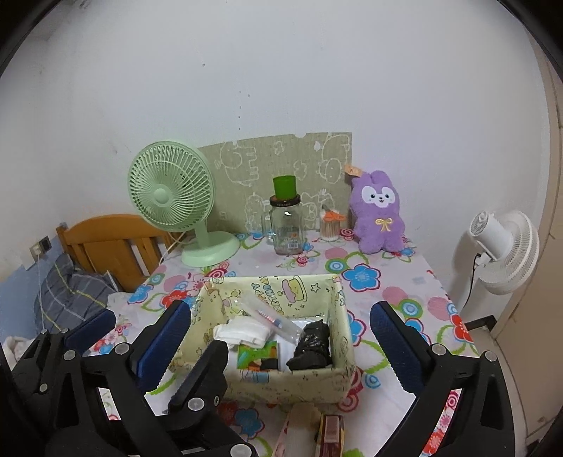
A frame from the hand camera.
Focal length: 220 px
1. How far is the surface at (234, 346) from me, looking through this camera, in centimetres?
27.6 centimetres
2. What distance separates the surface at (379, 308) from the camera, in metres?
0.102 metres
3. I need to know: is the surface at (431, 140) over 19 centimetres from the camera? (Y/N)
Y
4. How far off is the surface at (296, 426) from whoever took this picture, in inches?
6.8 inches
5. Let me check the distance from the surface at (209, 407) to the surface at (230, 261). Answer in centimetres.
48.4 centimetres
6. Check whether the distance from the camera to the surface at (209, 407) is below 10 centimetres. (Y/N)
Y
